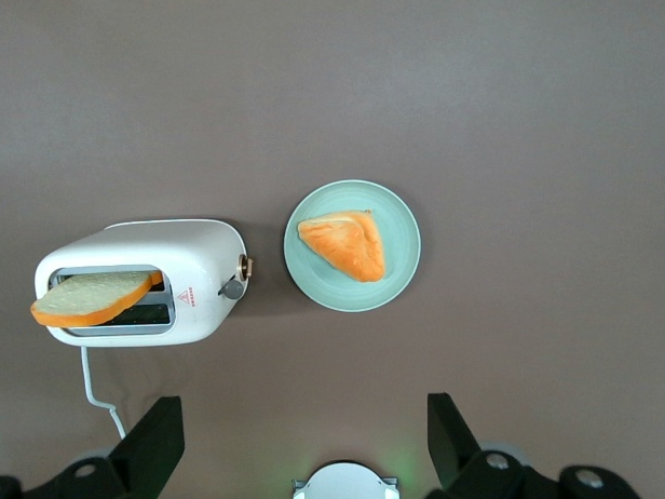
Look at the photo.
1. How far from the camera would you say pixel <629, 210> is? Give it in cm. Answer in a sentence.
Measured from the camera, pixel <629, 210> is 60.2 centimeters away.
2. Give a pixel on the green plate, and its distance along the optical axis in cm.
<402, 271>, 62.5 centimeters
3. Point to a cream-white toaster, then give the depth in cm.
<206, 280>, 48.8 centimeters
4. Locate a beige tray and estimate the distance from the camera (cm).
I can't see the beige tray here.
